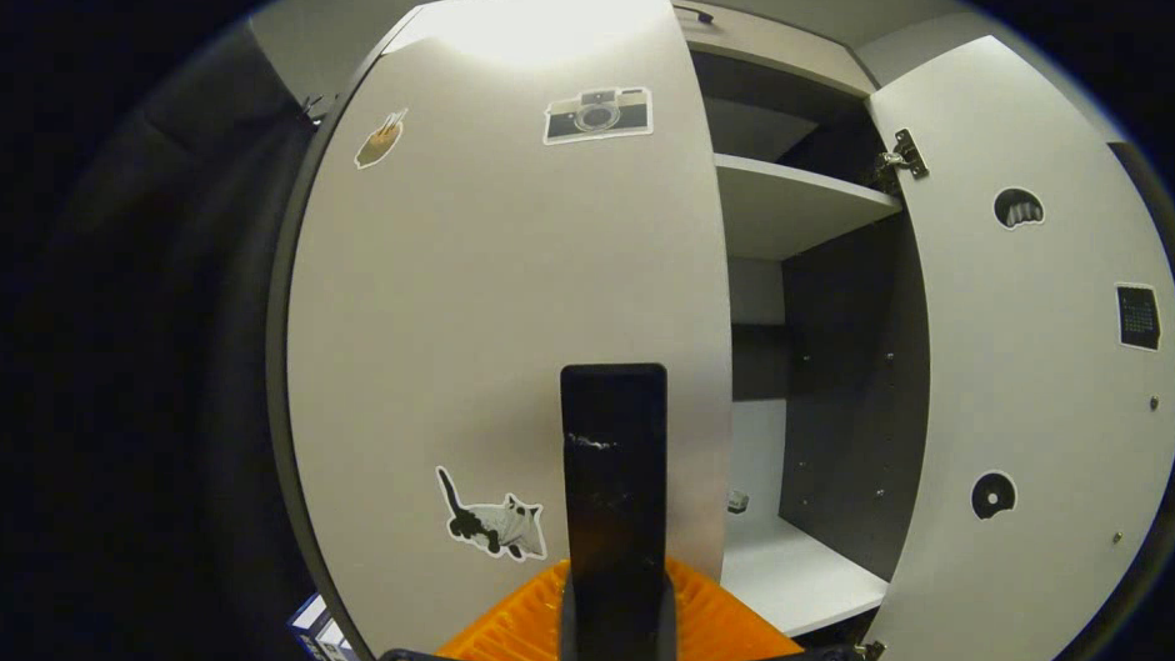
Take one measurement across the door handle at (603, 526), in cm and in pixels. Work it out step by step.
Physical size ≈ 2.8 cm
Endpoints: (567, 527), (665, 526)
Size in the image = √((665 − 567)² + (527 − 526)²) = 98 px
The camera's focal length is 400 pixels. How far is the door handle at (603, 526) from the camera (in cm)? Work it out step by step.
Depth = focal length × physical size ÷ size in the image = 400 × 2.8 ÷ 98 = 11.4 cm
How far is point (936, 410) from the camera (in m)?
0.25
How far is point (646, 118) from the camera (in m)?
0.14
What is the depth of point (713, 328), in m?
0.14
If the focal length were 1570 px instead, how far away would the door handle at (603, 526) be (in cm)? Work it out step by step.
Depth = focal length × physical size ÷ size in the image = 1570 × 2.8 ÷ 98 = 44.9 cm
